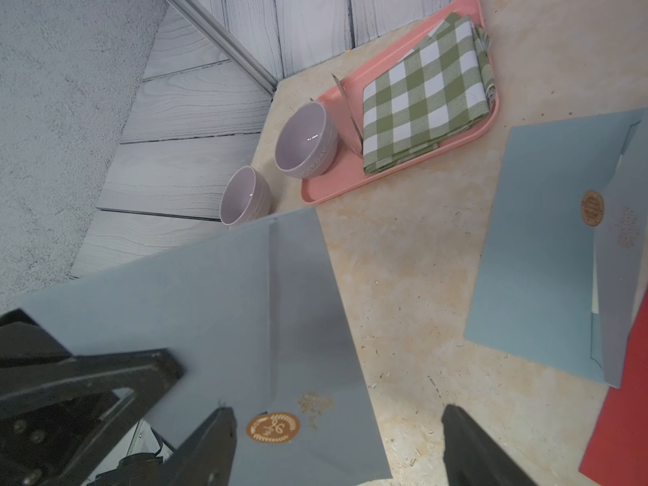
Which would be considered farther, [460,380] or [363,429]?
[460,380]

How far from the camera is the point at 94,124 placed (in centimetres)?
55.3

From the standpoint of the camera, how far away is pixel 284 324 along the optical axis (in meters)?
0.11

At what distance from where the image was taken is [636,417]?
0.565 feet

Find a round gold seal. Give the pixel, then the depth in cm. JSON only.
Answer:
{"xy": [273, 426], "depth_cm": 13.8}

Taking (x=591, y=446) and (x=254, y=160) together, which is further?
(x=254, y=160)

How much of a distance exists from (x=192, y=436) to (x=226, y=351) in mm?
33

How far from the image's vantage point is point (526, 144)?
275 mm

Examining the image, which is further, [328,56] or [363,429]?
[328,56]

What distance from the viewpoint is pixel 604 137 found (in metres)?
0.23

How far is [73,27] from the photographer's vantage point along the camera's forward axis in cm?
51.9

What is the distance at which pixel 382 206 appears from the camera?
14.64 inches

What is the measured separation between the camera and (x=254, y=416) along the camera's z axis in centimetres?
13.1

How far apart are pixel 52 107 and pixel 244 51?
14.90 inches

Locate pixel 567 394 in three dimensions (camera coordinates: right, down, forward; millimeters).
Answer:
(193, 112, 198)

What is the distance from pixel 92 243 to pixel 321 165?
1.626 feet

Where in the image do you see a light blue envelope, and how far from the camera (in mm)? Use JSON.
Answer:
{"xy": [545, 251], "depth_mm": 237}

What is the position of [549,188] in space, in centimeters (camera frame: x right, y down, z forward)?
(21.5, -4.8, 25.0)

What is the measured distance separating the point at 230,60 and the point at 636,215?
0.76m
